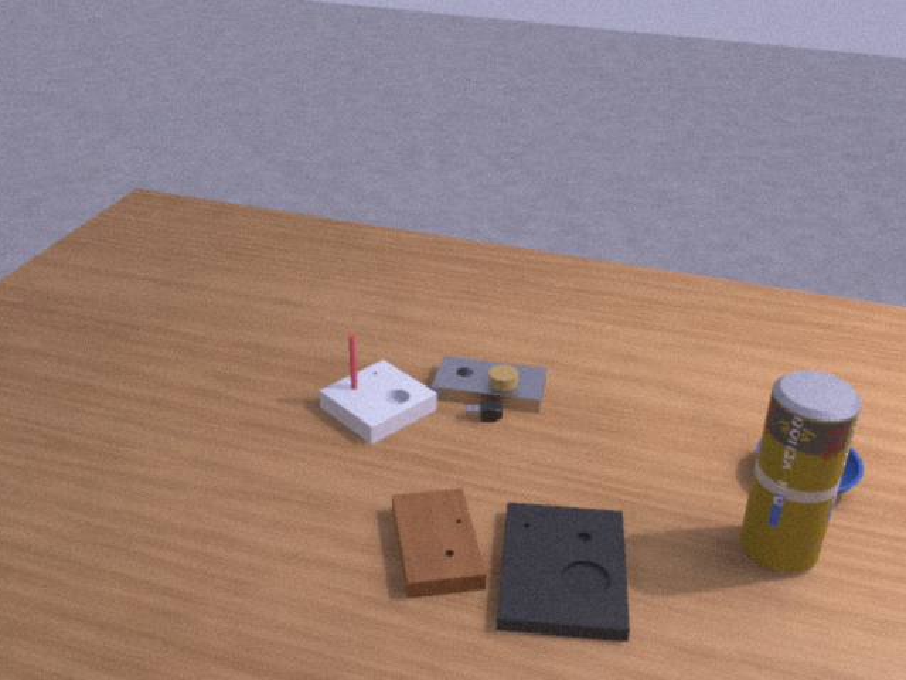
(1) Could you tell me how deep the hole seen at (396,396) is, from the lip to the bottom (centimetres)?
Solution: 1 centimetre
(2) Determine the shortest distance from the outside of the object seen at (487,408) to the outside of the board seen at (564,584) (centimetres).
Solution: 11 centimetres
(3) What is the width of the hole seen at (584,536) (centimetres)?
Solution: 1 centimetre
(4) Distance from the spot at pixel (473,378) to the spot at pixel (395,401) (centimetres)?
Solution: 7 centimetres
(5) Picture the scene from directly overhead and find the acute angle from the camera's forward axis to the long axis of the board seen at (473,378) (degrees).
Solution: 79 deg
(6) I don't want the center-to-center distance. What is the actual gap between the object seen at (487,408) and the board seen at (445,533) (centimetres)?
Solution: 10 centimetres
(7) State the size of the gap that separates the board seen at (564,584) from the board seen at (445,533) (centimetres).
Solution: 1 centimetre
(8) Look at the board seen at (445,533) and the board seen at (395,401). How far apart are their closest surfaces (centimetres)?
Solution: 8 centimetres
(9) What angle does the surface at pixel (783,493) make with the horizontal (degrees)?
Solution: 90 deg
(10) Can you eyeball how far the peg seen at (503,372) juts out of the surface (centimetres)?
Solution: 1 centimetre
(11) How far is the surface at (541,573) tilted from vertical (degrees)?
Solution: 90 deg
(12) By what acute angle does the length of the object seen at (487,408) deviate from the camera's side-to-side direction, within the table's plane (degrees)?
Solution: 1 deg
